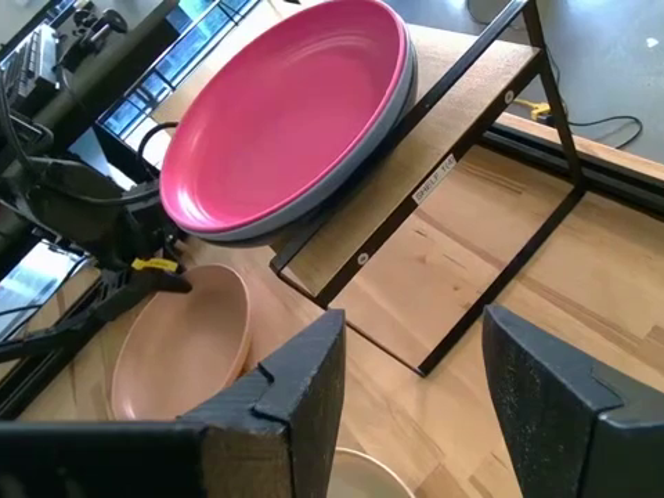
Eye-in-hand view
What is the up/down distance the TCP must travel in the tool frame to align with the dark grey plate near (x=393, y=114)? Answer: Up by 3.9 cm
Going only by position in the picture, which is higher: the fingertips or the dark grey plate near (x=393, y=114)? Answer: The dark grey plate near (x=393, y=114)
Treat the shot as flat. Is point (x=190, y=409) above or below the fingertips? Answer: Below
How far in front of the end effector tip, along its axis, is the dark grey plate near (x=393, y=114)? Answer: Approximately 15.8 cm
